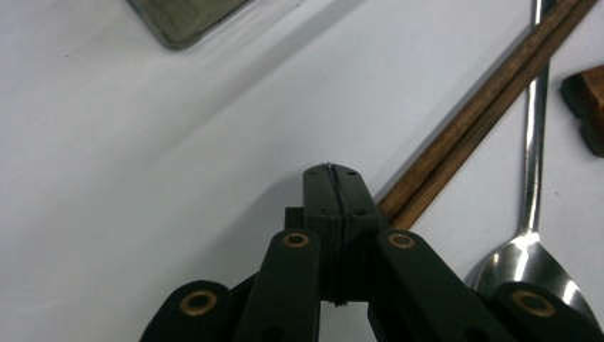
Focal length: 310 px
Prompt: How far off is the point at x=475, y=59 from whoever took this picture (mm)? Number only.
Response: 126

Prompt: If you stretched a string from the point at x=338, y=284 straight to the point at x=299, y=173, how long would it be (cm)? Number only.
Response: 5

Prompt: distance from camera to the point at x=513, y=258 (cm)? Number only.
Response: 11

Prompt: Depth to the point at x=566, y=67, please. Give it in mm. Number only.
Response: 124

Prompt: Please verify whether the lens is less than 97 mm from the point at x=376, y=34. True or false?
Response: False

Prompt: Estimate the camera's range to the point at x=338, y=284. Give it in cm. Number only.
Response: 8

